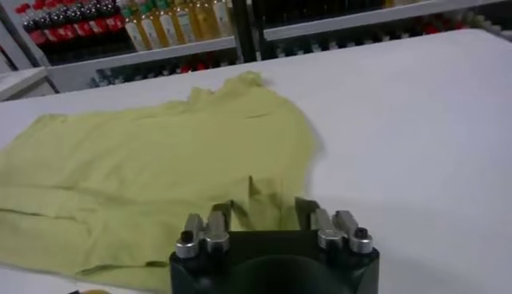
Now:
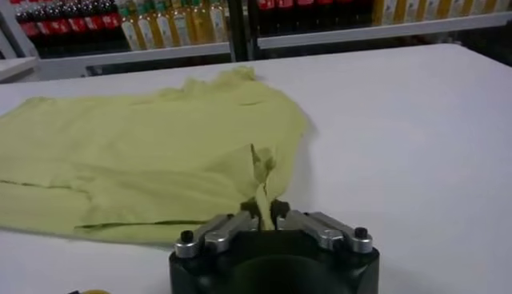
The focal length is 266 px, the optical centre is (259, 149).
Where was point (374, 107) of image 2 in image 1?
[389, 113]
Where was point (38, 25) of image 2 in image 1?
[45, 33]
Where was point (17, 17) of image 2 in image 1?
[24, 27]
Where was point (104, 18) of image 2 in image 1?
[108, 21]
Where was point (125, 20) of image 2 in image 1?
[128, 21]
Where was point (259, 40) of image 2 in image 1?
[265, 32]
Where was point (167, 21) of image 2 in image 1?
[170, 18]
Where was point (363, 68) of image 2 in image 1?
[376, 64]
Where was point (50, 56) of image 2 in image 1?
[60, 62]
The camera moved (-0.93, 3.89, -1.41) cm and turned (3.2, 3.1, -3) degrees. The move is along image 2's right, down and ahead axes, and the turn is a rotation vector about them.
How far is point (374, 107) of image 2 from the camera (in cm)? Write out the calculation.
Match in image 1: (389, 113)
Lens distortion: small
Without the rotation = (389, 113) rotated by (-3.2, -3.1, 3) degrees = (372, 135)
Disparity in y = 135 − 107 = 28 px
Pixels from centre = 135 − 149 = -14 px
Depth = (focal length × move down − pixels from centre × move ahead) / disparity = (266 × 3.89 − (-14) × (-1.41)) / 28 = (1034.74 − 19.74) / 28 = 1015 / 28 = 36.2 cm
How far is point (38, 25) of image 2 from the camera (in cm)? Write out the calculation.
Match in image 1: (45, 33)
Lens distortion: small
Without the rotation = (45, 33) rotated by (-3.2, -3.1, 3) degrees = (32, 34)
Disparity in y = 34 − 25 = 9 px, too small to triangulate
Estimated depth ≈ 104.9 cm
